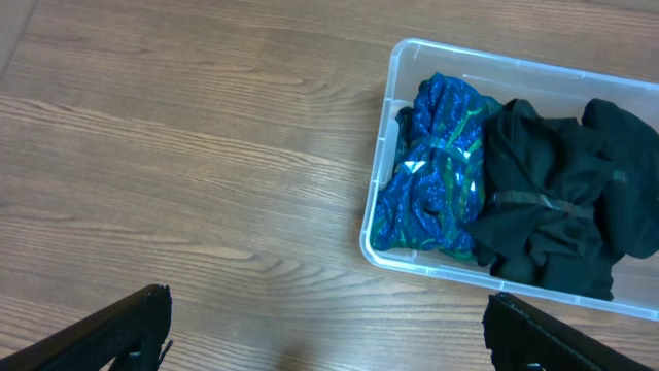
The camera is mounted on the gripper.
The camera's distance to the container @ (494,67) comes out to 42 centimeters.
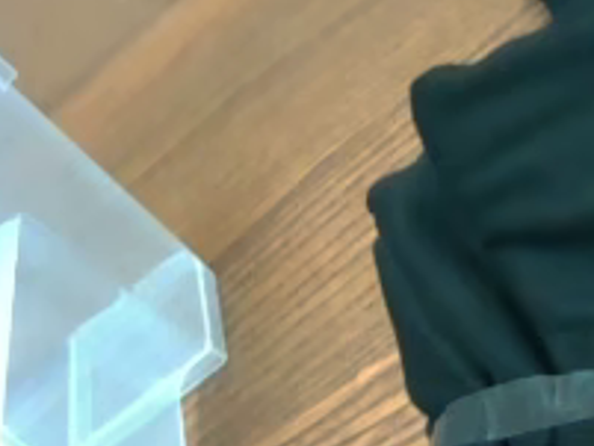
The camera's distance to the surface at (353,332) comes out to 33 centimeters.
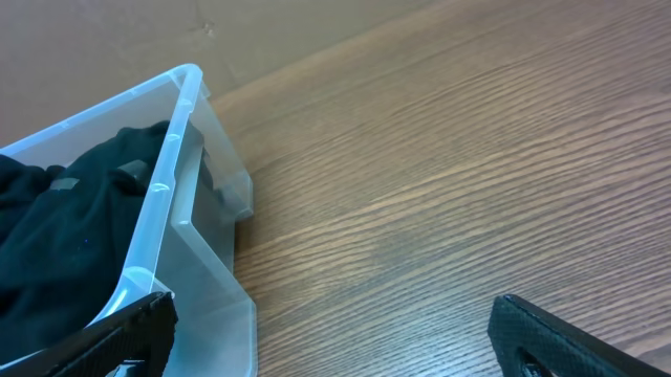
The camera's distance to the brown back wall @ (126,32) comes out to 52 centimeters.
